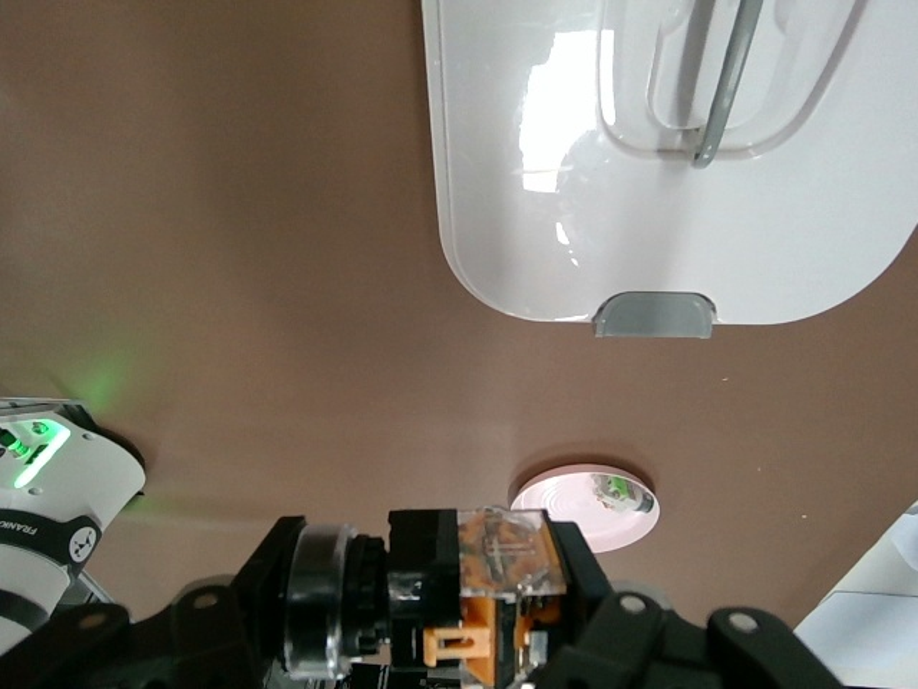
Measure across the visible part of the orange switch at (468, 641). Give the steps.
Physical size ≈ 1.6 cm
Opposite edges: (423, 641), (495, 641)
Size in the image = 495 − 423 = 72 px
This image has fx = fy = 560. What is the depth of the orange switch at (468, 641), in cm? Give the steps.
Depth = focal length × physical size ÷ size in the image = 560 × 1.6 ÷ 72 = 12.4 cm
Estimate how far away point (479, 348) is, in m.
0.538
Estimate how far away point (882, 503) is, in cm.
67.7
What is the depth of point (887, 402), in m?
0.559
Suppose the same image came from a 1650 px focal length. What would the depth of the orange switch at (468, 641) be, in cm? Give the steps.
Depth = focal length × physical size ÷ size in the image = 1650 × 1.6 ÷ 72 = 36.7 cm
